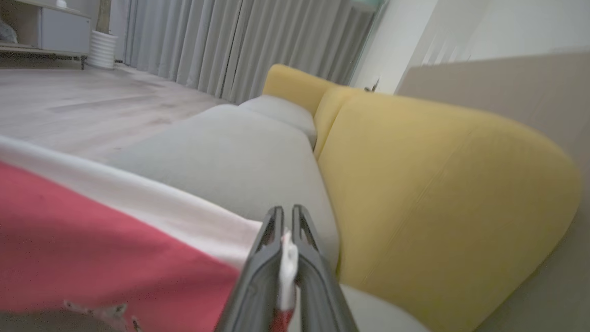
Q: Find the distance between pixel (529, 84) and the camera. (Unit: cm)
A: 67.9
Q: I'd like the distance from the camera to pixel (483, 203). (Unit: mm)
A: 408
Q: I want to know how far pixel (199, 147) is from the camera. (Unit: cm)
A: 67.5
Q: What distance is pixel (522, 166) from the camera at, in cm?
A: 39.9
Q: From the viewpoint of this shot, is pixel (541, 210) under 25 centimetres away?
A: No
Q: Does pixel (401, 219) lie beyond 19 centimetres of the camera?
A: Yes
